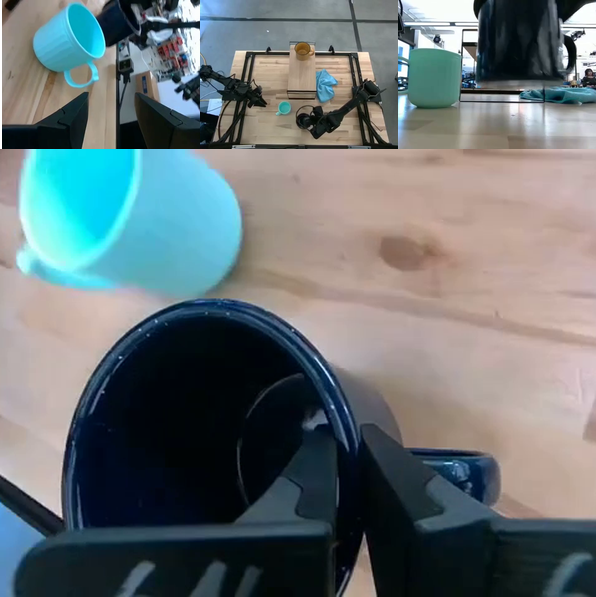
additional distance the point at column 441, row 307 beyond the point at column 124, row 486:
2.7 inches.
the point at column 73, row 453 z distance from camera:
4.8 inches.
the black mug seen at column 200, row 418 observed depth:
6.1 inches.
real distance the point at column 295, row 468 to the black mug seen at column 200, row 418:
3.3 inches.
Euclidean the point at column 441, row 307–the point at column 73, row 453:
6.7 inches.
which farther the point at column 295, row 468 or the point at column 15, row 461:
The point at column 15, row 461.
